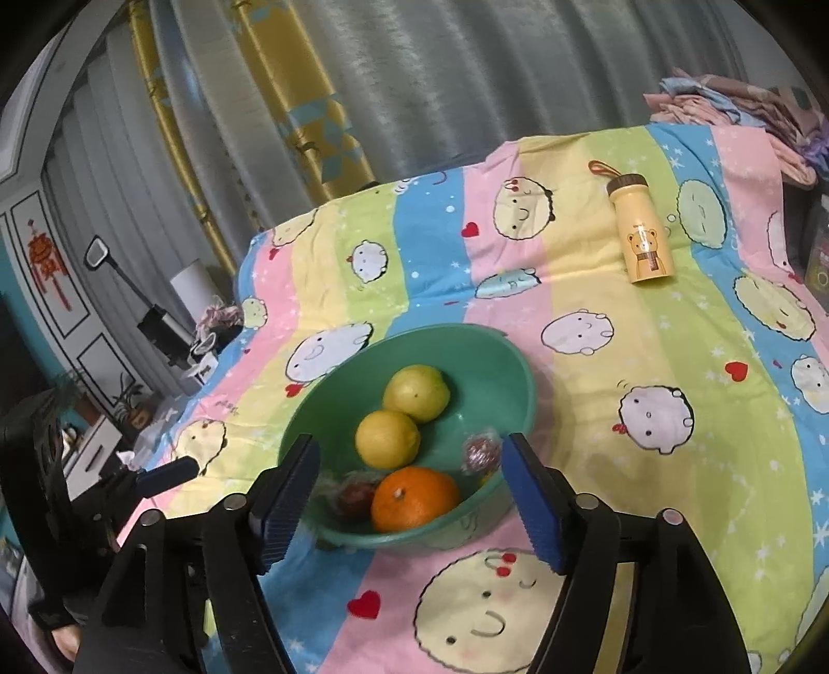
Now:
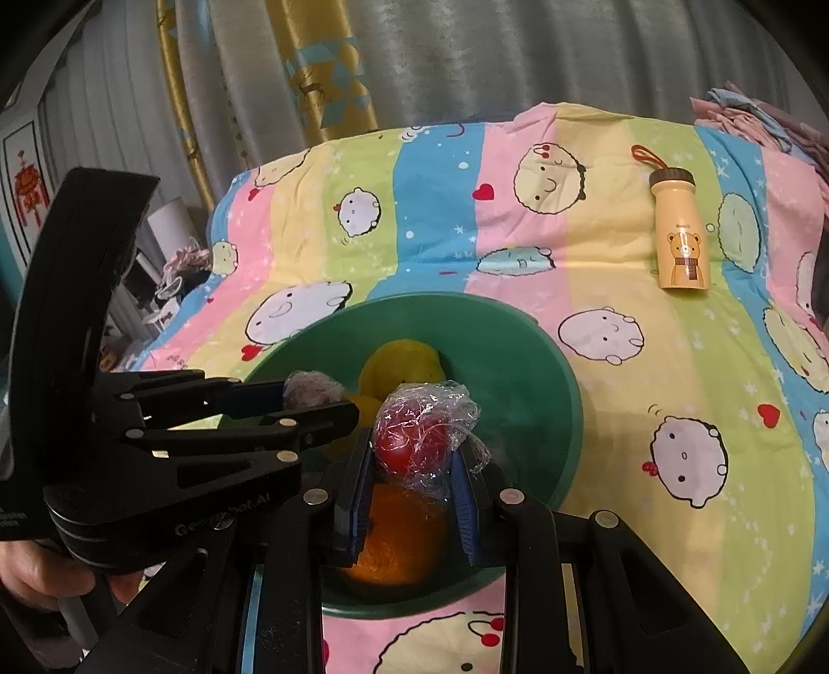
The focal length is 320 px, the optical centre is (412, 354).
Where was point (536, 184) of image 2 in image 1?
[511, 216]
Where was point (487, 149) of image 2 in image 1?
[468, 191]
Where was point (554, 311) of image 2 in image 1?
[537, 321]
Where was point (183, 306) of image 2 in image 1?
[221, 359]
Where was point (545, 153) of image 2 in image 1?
[515, 187]
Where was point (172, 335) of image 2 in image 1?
[216, 385]
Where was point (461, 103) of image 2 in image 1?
[444, 143]
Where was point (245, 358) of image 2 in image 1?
[289, 395]
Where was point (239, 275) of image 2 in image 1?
[271, 326]
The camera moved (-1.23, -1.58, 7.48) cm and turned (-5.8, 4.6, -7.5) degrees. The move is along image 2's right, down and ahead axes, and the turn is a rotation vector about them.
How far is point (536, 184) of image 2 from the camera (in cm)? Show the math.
In image 1: (511, 216)
Lens distortion: too large to triangulate
Depth ≈ 32.5 cm
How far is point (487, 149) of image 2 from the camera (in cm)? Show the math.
In image 1: (468, 191)
Lens distortion: too large to triangulate
Depth ≈ 35.5 cm
